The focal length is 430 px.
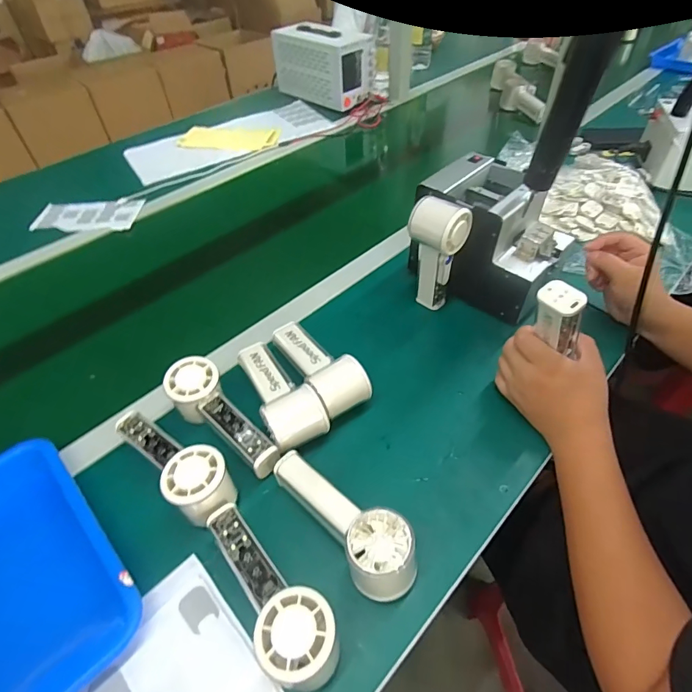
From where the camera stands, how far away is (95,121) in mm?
2115

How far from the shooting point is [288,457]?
0.422m

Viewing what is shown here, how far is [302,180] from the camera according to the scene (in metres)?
1.041

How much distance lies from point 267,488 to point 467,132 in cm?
174.0

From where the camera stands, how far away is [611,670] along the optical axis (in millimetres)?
328

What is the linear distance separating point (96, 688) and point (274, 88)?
1.351 m

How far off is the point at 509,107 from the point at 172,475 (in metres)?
1.134

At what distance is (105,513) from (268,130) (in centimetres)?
97.0

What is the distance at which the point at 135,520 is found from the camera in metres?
0.424

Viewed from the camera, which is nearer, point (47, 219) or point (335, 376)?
point (335, 376)

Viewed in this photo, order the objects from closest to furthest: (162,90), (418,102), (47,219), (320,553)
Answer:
1. (320,553)
2. (47,219)
3. (418,102)
4. (162,90)

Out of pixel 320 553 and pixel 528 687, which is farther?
pixel 528 687

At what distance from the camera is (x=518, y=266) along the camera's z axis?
535 mm

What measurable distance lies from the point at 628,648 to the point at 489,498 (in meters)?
0.145

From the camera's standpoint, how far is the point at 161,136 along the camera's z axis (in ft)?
3.362

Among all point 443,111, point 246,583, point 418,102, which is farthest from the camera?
point 443,111

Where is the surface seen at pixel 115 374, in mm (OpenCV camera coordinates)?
(-304, 38, 568)

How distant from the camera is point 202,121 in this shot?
109.8 cm

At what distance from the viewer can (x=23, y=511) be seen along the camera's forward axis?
0.449 meters

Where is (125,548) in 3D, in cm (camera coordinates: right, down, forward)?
(-20.6, 18.9, 40.2)

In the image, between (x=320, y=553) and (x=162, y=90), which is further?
(x=162, y=90)

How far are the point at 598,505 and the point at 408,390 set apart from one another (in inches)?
8.53

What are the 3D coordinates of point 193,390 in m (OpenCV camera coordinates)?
(-0.164, 0.047, 0.462)
